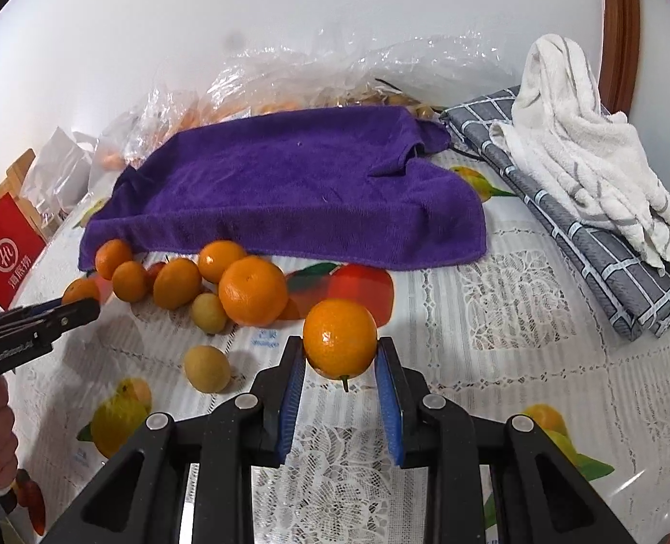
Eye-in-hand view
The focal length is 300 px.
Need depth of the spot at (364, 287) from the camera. ~19 cm.
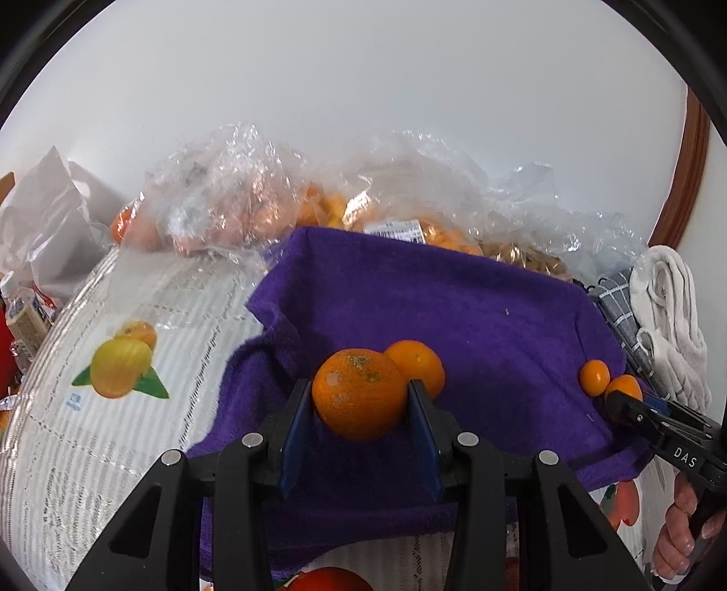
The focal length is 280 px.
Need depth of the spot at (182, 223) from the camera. ~20 cm.
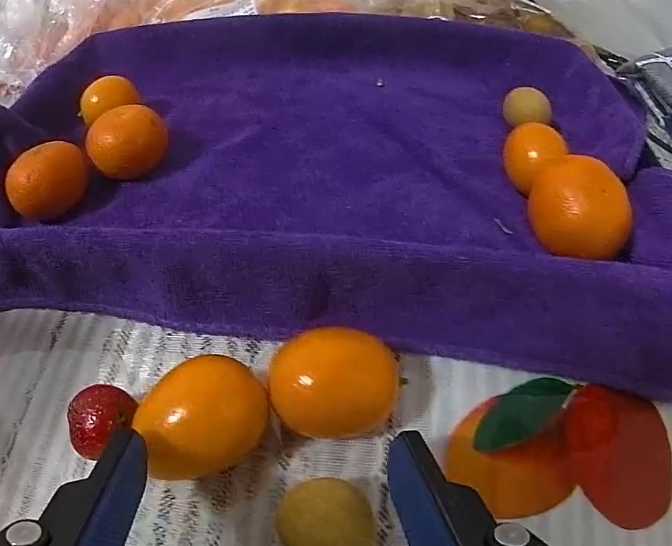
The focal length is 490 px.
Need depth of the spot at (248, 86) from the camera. ~27 cm.
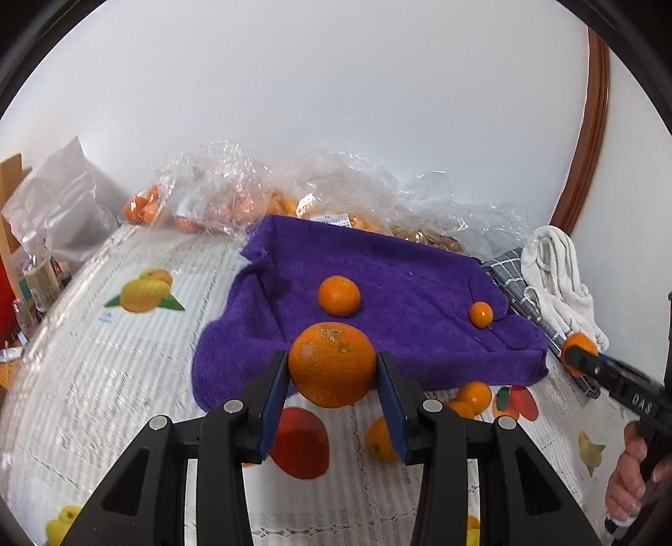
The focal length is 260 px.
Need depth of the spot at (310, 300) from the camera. ~25 cm.
